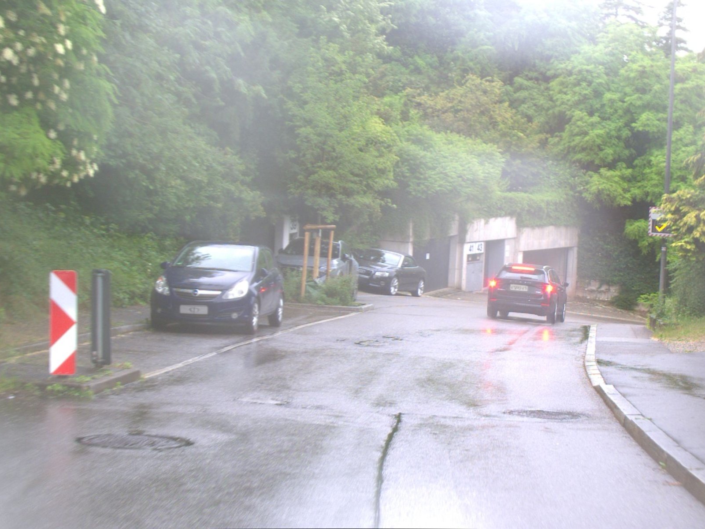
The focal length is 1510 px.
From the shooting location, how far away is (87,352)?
47.2 feet

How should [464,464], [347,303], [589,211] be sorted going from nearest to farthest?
[464,464], [347,303], [589,211]

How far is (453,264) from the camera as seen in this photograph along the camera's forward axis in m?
60.3

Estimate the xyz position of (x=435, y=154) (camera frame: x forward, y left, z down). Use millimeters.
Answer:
(55235, -3031, -4010)

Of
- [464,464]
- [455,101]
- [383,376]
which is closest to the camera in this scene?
[464,464]

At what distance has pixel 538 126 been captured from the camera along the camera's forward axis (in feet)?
230

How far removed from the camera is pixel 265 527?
8.17 metres

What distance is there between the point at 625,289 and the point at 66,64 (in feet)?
175

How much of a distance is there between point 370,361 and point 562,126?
53.8 m

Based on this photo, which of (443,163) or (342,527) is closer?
(342,527)

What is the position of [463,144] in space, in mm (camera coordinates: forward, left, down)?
(58228, -4296, -4598)

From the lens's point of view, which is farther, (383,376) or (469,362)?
(469,362)

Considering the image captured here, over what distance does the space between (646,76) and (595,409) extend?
56.1m

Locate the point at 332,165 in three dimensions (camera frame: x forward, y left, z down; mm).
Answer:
(38446, 509, -2491)

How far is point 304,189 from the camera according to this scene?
1515 inches

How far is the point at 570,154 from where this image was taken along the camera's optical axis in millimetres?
70375

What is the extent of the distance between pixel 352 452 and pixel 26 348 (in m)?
7.39

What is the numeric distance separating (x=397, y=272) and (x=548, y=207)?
2006 centimetres

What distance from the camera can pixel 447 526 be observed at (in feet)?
27.7

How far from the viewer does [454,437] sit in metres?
12.3

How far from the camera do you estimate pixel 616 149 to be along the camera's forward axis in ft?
224

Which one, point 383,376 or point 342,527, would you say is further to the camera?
point 383,376

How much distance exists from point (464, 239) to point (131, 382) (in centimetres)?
4710
